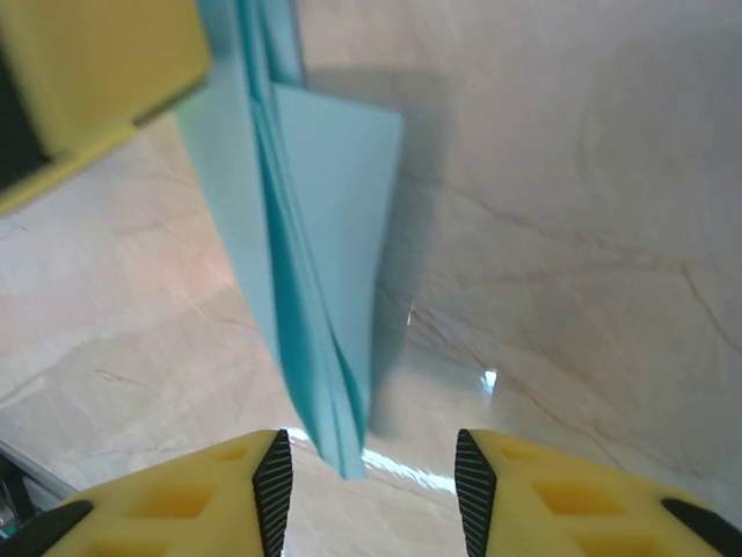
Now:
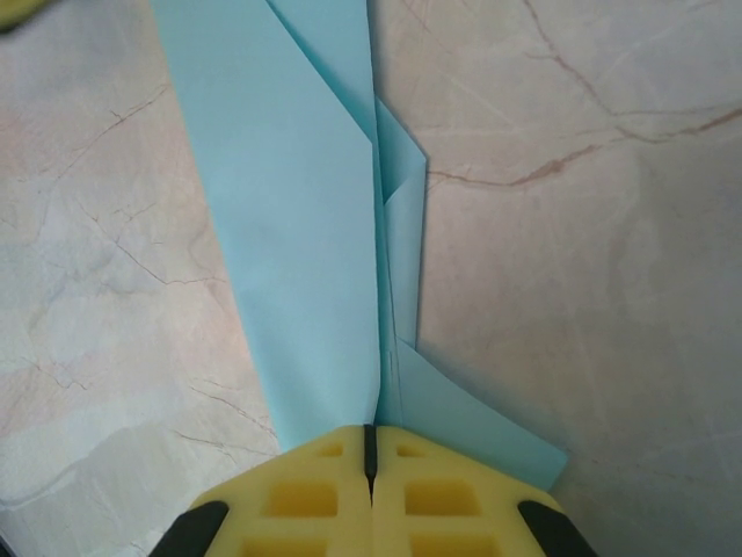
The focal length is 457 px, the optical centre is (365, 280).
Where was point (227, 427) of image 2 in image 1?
[162, 203]
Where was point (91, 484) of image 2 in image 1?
[50, 330]
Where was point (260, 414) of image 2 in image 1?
[188, 174]
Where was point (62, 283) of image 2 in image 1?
out of view
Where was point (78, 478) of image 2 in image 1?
[37, 331]
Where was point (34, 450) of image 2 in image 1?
out of view
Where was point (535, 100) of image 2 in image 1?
out of view
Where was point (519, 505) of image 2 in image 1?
on the gripper
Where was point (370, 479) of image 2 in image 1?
on the gripper
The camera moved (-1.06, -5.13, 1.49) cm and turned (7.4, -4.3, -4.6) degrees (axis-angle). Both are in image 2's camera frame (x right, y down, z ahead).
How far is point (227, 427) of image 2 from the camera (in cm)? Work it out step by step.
Same point in image 1: (162, 203)
Lens distortion: small
Corrected for the turn = (162, 203) rotated by (-7.4, 4.3, 4.6) degrees = (209, 250)
Shift in y = 250 - 427 = -177 px
Pixels from centre = 250 - 280 = -30 px
Depth = (focal length * move down - pixels from centre * move ahead) / shift = (457 * (-5.13) - (-30) * 1.49) / (-177) = (-2344.41 - (-44.7)) / (-177) = -2299.71 / (-177) = 13.0 cm
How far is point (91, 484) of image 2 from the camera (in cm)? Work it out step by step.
Same point in image 1: (50, 330)
Lens distortion: small
Corrected for the turn = (50, 330) rotated by (-7.4, 4.3, 4.6) degrees = (88, 363)
Shift in y = 363 - 484 = -121 px
Pixels from centre = 363 - 280 = 83 px
Depth = (focal length * move down - pixels from centre * move ahead) / shift = (457 * (-5.13) - 83 * 1.49) / (-121) = (-2344.41 - 123.67) / (-121) = -2468.08 / (-121) = 20.4 cm
